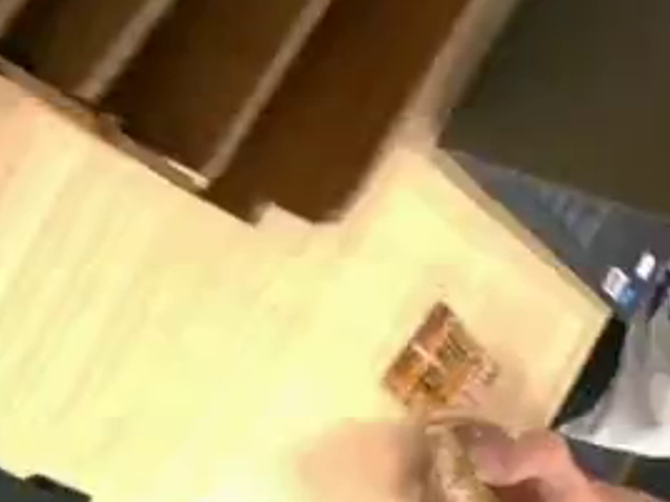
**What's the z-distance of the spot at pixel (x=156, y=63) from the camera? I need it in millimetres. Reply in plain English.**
The spot at pixel (x=156, y=63) sits about 299 millimeters away.

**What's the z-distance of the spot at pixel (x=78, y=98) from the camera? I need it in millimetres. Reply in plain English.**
The spot at pixel (x=78, y=98) sits about 266 millimeters away.

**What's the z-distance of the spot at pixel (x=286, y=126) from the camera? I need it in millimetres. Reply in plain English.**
The spot at pixel (x=286, y=126) sits about 305 millimeters away.

